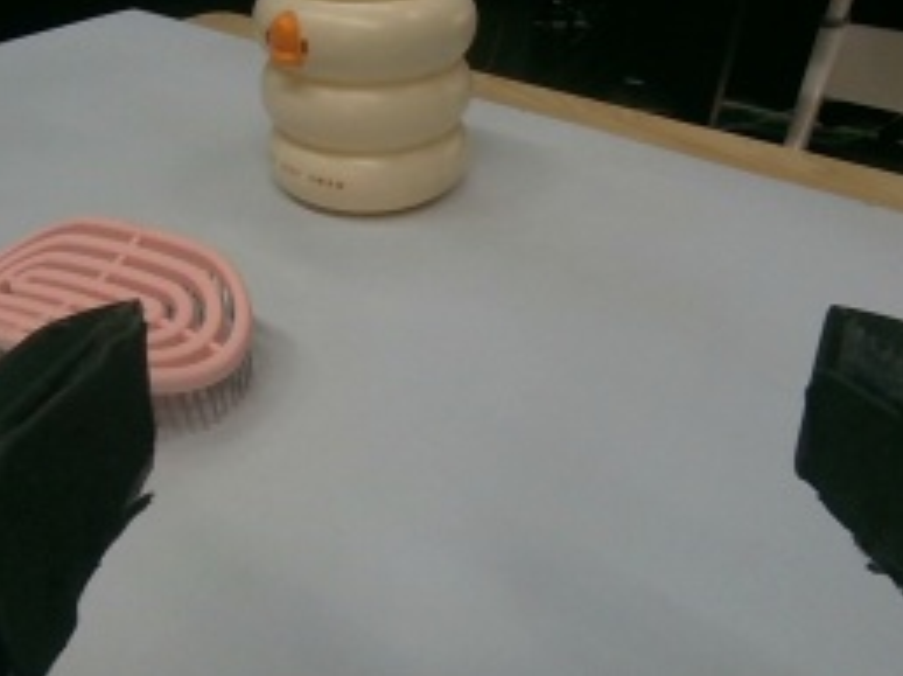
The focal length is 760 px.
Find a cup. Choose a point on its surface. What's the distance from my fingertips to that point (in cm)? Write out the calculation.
Where the fingertips would meet: pixel (456, 358), depth ≈ 11.2 cm
Cup: pixel (365, 82), depth ≈ 32.4 cm
Forward = object depth - fingertip depth = 32.4 - 11.2 = 21.2 cm
Right of the fingertips ≈ -2.2 cm
Down from the fingertips ≈ -10.2 cm
Total distance = sqrt(forward^2 + right^2 + down^2) = sqrt(21.2^2 + (-2.2)^2 + (-10.2)^2) = 23.6 cm
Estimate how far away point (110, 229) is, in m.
0.282
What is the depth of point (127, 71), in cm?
53.3
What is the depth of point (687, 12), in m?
1.758
